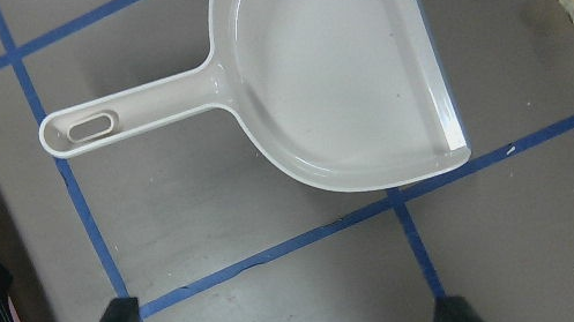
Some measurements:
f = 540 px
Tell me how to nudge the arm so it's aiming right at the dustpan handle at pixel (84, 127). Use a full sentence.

The lateral and vertical move bringing the gripper in line with the dustpan handle is 12.6 cm to the left and 2.8 cm up.

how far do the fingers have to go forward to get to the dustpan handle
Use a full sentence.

The approach depth from the fingertips to the dustpan handle is about 20.9 cm.

